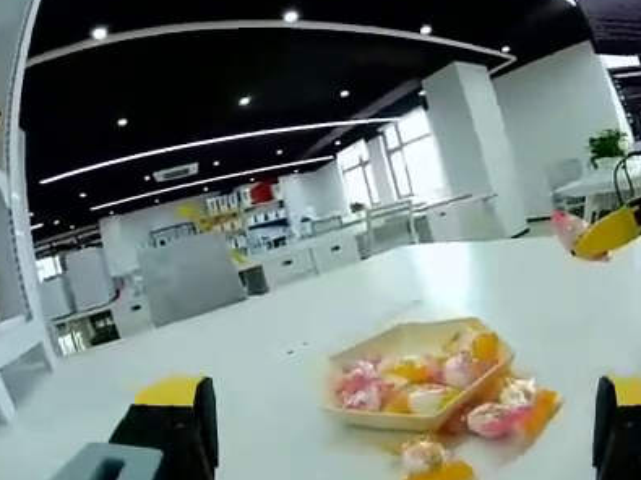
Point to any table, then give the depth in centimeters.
(x=279, y=355), 55 centimeters

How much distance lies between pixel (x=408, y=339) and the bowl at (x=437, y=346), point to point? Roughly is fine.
4 centimeters

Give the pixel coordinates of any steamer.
not visible

